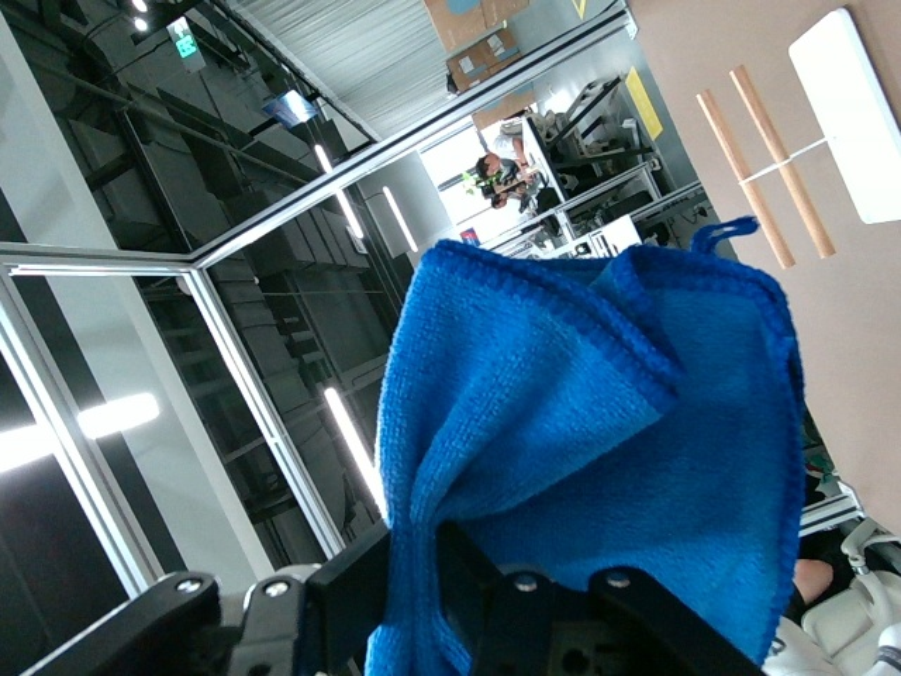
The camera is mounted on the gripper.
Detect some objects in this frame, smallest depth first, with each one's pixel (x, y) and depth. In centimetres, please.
1. white rectangular board: [841, 85]; 61.3 cm
2. wooden stick: [707, 102]; 68.8 cm

